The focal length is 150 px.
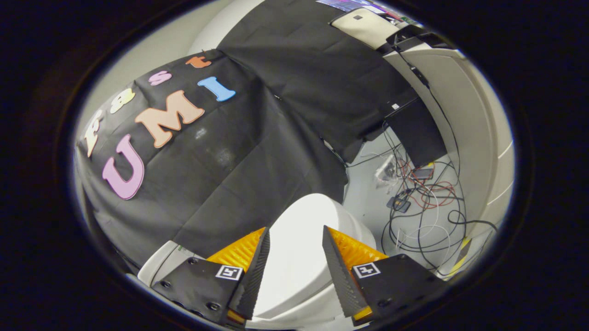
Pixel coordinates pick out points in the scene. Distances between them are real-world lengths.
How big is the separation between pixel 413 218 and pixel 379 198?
0.246 meters

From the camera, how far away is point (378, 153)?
0.887m

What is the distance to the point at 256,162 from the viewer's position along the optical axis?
776 mm

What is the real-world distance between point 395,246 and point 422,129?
51.3cm

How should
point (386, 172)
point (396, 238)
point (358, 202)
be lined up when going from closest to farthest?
point (396, 238)
point (386, 172)
point (358, 202)

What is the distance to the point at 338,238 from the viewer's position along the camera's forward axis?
4.32 inches

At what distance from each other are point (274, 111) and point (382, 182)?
0.831 m

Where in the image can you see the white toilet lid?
(301,239)

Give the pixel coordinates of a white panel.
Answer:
[465, 115]

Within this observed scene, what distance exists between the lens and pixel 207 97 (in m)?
0.660

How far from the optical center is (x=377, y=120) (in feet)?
2.980

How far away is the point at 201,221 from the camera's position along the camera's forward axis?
0.526m

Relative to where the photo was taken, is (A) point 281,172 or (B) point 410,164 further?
(A) point 281,172

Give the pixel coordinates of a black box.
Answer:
[416, 133]

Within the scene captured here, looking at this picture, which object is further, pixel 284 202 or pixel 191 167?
pixel 284 202

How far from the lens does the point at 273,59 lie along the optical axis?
0.790 meters

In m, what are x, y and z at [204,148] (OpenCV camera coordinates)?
(-0.449, -0.126, 0.621)

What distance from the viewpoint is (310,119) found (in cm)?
101.6

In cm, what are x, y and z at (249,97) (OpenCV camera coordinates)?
(-31.5, -56.0, 84.0)

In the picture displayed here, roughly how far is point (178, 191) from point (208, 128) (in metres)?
0.392
